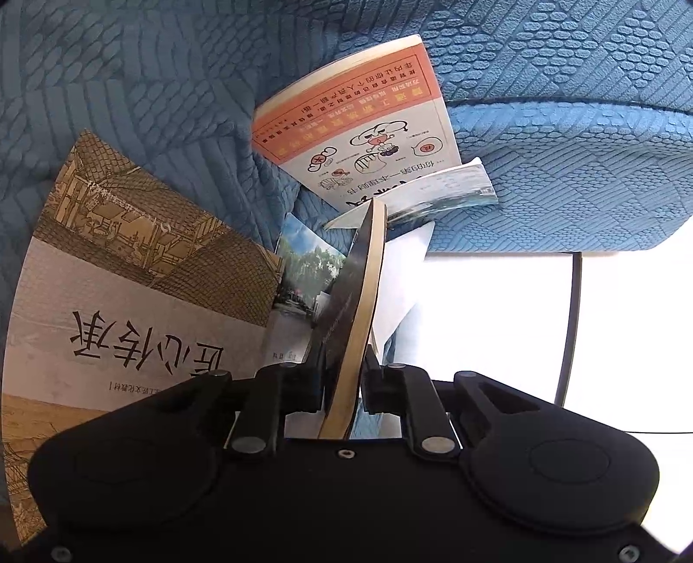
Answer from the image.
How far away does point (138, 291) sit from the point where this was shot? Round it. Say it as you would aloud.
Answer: Sixteen centimetres.
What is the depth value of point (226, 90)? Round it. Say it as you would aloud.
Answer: Nineteen centimetres.
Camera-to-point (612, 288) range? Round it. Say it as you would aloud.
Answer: Fifty-two centimetres.
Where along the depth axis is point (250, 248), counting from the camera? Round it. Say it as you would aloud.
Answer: Twenty-three centimetres.
